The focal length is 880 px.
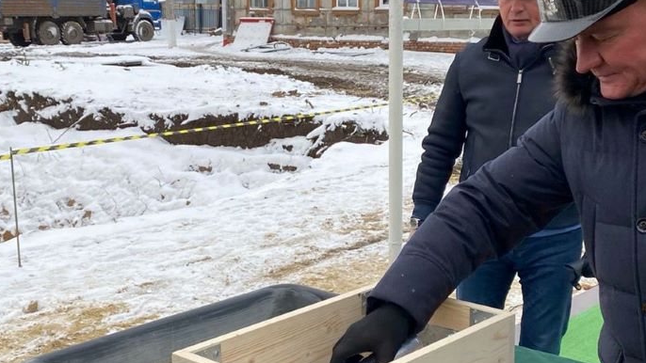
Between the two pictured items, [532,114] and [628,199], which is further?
[532,114]

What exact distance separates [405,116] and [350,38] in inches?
614

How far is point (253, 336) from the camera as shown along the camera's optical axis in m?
1.60

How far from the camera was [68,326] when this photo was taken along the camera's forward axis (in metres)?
5.01

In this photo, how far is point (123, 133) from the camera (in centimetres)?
1238

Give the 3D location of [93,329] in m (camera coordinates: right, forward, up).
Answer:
(-1.29, 4.96, -0.84)

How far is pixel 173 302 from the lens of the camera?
5.40 metres

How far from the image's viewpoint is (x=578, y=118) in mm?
1586

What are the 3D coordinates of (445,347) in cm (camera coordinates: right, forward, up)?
(21, 145, -28)

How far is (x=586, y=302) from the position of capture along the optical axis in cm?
508

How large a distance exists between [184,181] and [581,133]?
9.46m

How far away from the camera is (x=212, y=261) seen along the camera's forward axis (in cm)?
618

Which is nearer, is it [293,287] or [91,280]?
[293,287]

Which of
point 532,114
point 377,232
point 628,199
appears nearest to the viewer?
point 628,199

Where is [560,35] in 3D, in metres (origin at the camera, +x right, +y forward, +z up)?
(0.37, 1.38, 0.23)

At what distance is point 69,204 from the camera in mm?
10781

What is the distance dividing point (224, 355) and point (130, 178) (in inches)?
379

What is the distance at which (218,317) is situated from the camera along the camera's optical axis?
2.18 m

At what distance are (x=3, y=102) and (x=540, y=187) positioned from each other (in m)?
13.4

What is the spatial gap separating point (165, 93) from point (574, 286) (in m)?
11.5

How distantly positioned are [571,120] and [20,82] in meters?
14.1

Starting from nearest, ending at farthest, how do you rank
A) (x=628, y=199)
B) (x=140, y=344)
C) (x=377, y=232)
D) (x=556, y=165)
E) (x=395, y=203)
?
1. (x=628, y=199)
2. (x=556, y=165)
3. (x=140, y=344)
4. (x=395, y=203)
5. (x=377, y=232)
